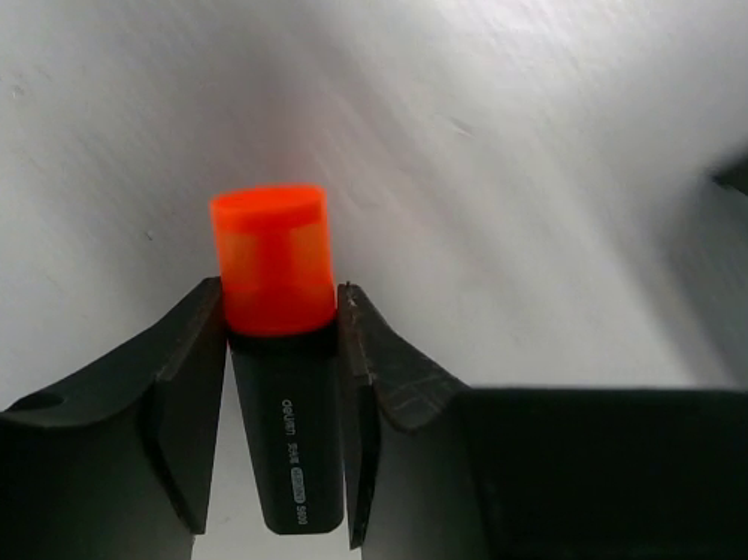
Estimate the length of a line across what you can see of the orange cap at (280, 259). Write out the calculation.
Real size ≈ 2.5 cm
Opposite edges: (220, 266), (330, 255)
Apparent size = √((330 − 220)² + (266 − 255)²) = 111 px
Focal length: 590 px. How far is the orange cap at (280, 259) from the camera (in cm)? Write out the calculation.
Distance from the camera = focal length × real size ÷ apparent size = 590 × 2.5 ÷ 111 = 13.3 cm
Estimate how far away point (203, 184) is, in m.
0.172
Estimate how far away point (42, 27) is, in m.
0.156
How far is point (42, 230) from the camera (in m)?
0.183
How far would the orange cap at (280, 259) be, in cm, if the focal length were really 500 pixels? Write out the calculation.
Distance from the camera = focal length × real size ÷ apparent size = 500 × 2.5 ÷ 111 = 11.3 cm
